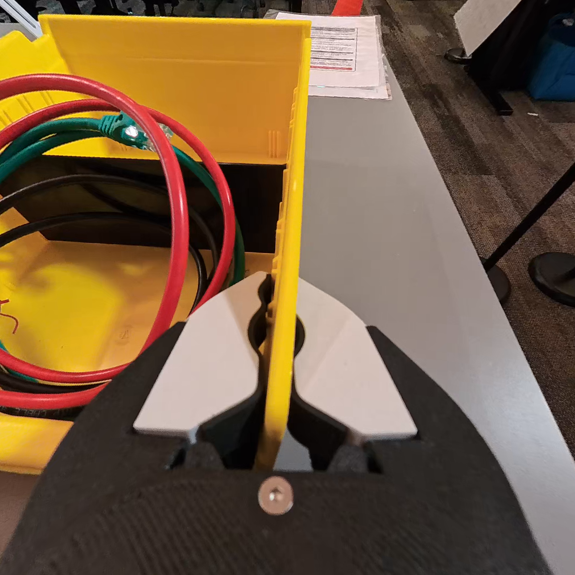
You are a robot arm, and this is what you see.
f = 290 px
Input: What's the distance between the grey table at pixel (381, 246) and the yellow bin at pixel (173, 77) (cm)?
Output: about 22.3 centimetres
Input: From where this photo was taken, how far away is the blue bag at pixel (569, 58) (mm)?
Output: about 1738 millimetres
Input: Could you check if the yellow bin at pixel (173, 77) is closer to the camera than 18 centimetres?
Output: no
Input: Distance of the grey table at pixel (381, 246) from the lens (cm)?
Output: about 23.5 centimetres
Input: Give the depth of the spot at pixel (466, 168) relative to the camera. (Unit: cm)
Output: about 151.9 centimetres
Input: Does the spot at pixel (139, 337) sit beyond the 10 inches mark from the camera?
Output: no
